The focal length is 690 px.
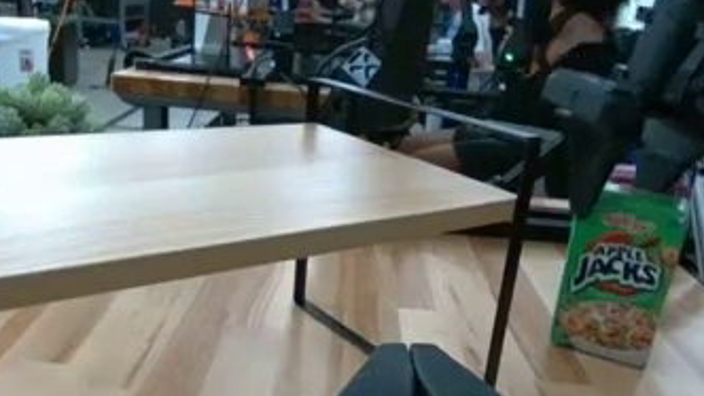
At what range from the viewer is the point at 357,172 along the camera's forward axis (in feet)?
1.30

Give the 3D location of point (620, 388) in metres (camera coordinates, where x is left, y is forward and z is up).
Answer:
(-0.191, 0.477, -0.136)

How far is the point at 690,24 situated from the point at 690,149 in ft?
0.33

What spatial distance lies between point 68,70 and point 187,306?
4671 millimetres

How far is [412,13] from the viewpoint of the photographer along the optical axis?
2.217ft

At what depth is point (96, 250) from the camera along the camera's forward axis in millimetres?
251

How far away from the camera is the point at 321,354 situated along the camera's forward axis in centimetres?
48.7

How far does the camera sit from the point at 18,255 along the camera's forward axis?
24.0cm

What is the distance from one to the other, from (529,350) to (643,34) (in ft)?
0.79

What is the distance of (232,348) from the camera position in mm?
486

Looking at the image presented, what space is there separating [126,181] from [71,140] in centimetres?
8.9

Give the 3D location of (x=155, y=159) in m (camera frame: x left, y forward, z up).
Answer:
(0.109, 0.385, 0.021)

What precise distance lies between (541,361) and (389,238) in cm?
24.2

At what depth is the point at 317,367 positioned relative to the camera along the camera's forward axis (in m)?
0.47

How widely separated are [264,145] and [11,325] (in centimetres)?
23.2

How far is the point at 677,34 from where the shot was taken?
449 mm

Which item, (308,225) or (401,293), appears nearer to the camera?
(308,225)

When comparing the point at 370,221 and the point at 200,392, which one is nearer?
the point at 370,221

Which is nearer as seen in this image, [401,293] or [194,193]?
[194,193]

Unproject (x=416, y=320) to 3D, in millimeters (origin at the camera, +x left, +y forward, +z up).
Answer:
(-53, 556, -101)

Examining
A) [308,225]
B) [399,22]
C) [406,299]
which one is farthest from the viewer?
[399,22]

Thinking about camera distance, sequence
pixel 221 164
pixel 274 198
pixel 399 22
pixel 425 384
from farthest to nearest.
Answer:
1. pixel 399 22
2. pixel 221 164
3. pixel 274 198
4. pixel 425 384

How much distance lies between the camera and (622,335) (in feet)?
1.66
